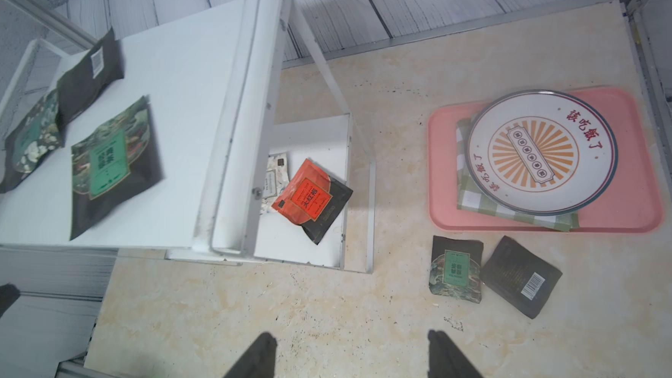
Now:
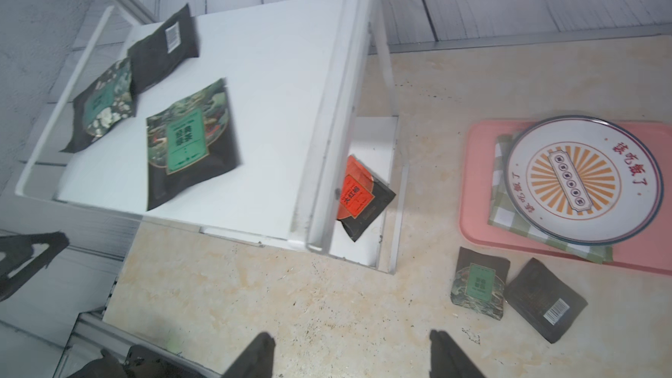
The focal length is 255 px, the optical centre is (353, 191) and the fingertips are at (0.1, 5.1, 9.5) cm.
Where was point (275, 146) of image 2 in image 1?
[194, 155]
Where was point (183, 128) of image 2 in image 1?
[105, 150]
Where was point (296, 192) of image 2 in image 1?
[200, 195]
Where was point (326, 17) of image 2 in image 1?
[234, 21]
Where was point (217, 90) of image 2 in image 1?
[140, 107]
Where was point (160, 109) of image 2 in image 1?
[85, 136]
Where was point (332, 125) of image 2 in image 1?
[234, 123]
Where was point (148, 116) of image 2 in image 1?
[73, 144]
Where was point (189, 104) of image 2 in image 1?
[113, 125]
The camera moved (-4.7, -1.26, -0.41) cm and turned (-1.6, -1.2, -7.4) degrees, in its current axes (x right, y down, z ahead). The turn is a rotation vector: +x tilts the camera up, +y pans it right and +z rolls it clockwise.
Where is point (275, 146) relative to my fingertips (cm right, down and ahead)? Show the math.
Match in image 1: (194, 155)
Lens distortion: small
Corrected for the turn = (194, 155) rotated by (1.6, 1.2, 7.4) degrees = (207, 128)
Shift in x = 207 - 275 = -68 px
Pixels from centre = 207 - 353 = -146 px
Depth = (focal length × move right - pixels from centre × move ahead) / shift = (255 × (-4.7) - (-146) × (-0.41)) / (-68) = (-1198.5 - 59.86) / (-68) = -1258.36 / (-68) = 18.5 cm
Right of the camera ≈ -5.7 cm
Down from the camera ≈ -3.1 cm
From the fingertips = (right, down, depth) - fingertips = (-5.7, -3.1, 18.5) - (0.1, 5.1, 9.5) = (-5.8, -8.2, 9.0) cm
Between the fingers? no
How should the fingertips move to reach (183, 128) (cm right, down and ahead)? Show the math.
Match in image 1: (105, 150)
Lens distortion: small
Corrected for the turn = (105, 150) rotated by (1.6, 1.2, 7.4) degrees = (121, 113)
Shift in x = 121 - 183 = -62 px
Pixels from centre = 121 - 353 = -232 px
Depth = (focal length × move right - pixels from centre × move ahead) / shift = (255 × (-4.7) - (-232) × (-0.41)) / (-62) = (-1198.5 - 95.12) / (-62) = -1293.62 / (-62) = 20.9 cm
Right of the camera ≈ -13.9 cm
Down from the camera ≈ -4.9 cm
From the fingertips = (right, down, depth) - fingertips = (-13.9, -4.9, 20.9) - (0.1, 5.1, 9.5) = (-14.0, -10.0, 11.4) cm
Between the fingers? no
